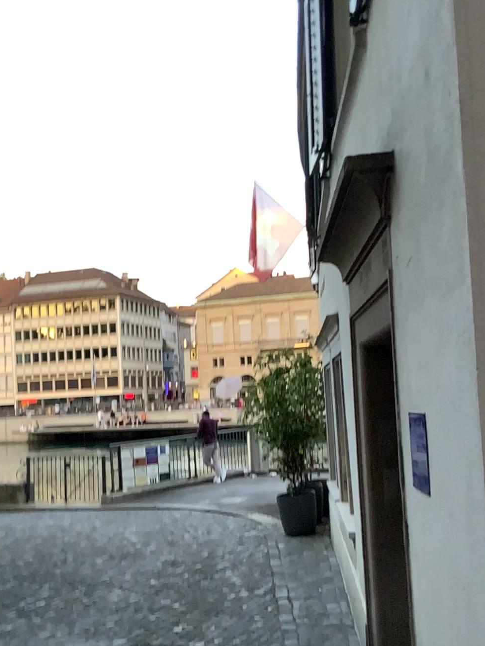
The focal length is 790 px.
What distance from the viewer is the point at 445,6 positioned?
2.11 metres

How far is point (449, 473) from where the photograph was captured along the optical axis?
2.31 meters

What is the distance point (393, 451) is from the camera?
435 centimetres

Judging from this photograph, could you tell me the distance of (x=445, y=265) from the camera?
2249 millimetres

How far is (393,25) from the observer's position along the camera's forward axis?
2917 millimetres

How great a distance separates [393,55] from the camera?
2.94 m

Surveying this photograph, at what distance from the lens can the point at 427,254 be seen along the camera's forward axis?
96.6 inches

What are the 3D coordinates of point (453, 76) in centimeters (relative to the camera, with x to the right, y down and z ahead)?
(54, -63, 208)

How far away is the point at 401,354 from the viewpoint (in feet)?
9.87

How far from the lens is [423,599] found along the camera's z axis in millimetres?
2506

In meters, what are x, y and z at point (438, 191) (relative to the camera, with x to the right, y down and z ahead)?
(0.56, -0.37, 2.29)

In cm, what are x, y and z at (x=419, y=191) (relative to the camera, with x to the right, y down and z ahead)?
(57, -42, 257)
